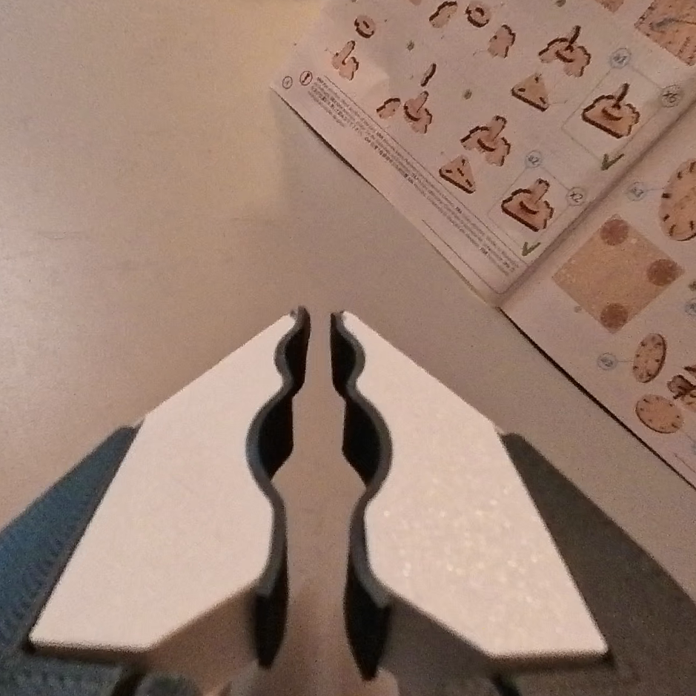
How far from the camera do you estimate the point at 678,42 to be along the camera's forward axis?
0.799 ft

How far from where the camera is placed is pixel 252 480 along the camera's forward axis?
3.30 inches

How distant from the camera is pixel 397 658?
0.07 metres

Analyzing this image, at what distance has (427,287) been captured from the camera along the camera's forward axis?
0.932 ft

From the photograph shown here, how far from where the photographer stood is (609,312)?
10.59 inches

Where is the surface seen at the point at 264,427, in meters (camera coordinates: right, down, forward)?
(-0.014, 0.013, 0.096)

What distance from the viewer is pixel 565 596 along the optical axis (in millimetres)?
69

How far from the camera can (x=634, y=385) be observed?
27.0cm

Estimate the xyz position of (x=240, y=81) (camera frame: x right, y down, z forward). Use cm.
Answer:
(-6.0, -14.5, 33.1)

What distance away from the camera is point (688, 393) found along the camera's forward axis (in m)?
0.26

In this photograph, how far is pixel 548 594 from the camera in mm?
70
